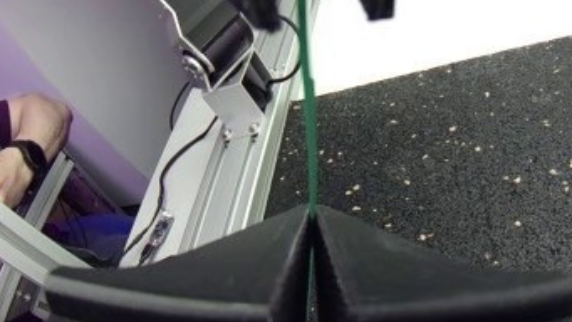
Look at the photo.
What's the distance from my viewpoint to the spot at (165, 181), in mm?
529 mm.
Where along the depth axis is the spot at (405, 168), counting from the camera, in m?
0.336 m.
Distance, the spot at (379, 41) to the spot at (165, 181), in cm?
36.1 cm.
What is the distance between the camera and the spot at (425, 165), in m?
0.327 m.
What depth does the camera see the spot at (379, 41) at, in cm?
49.3 cm.
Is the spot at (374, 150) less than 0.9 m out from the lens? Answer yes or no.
Yes.
